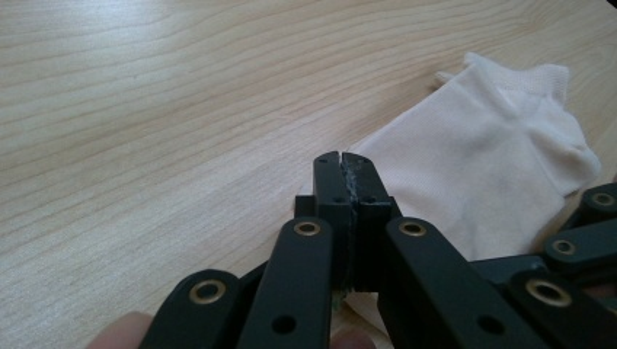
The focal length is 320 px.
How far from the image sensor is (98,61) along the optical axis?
121mm

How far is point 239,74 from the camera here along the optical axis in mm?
141

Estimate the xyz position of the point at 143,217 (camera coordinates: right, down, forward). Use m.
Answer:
(-0.052, 0.014, 0.099)

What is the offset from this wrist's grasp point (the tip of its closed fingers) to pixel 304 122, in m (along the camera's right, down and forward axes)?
(-0.012, -0.029, 0.027)

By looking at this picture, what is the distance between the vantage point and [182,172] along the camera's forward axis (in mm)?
110

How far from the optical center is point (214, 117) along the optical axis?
12.6cm

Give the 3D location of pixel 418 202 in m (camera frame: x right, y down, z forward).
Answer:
(0.048, 0.013, 0.136)

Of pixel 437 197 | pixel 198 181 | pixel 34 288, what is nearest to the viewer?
pixel 34 288

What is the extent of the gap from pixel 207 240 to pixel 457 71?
18.4 cm

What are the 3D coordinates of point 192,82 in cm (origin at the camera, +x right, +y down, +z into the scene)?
(-4.7, -3.8, 13.0)

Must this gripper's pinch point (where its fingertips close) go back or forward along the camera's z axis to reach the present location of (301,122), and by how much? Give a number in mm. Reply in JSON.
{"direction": "forward", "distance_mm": 26}

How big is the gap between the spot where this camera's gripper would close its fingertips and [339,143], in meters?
0.034

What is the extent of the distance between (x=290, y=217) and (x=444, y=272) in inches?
2.57

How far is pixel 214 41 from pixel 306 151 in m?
0.069

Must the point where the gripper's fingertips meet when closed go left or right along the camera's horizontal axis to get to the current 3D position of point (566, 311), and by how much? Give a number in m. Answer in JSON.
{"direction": "right", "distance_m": 0.032}

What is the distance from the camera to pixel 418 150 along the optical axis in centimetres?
15.7

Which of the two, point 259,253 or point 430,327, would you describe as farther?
point 259,253

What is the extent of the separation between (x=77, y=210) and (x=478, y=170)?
0.174m

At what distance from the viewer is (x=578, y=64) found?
27.0cm

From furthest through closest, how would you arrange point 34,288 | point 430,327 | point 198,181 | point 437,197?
point 437,197 → point 198,181 → point 34,288 → point 430,327

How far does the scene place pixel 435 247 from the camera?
65mm

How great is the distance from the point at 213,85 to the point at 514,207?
155 millimetres

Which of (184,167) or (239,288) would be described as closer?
(239,288)

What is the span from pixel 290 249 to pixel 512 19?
1.028 feet

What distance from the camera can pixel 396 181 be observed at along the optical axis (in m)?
0.138

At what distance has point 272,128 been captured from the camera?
0.132 meters

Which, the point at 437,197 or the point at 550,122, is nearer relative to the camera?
the point at 437,197
